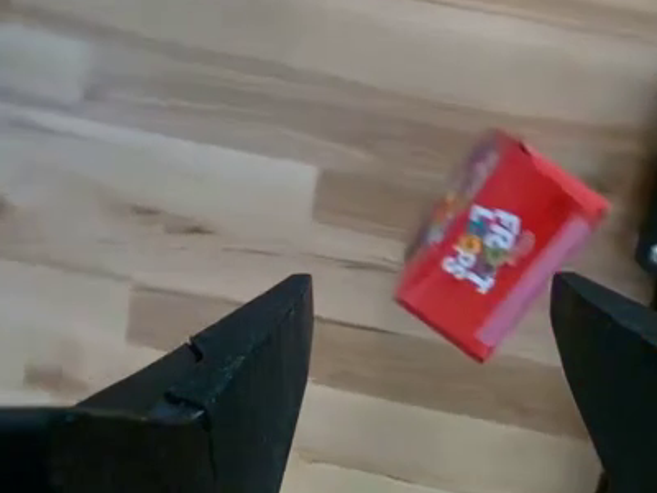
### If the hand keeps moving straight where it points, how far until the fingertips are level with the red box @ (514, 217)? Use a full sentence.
Counting only the direction the gripper points, the red box @ (514, 217) is ahead of the jaw tips by 0.070 meters.

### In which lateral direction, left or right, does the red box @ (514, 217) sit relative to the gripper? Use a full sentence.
Aligning the TCP with the red box @ (514, 217) requires a shift to the right.

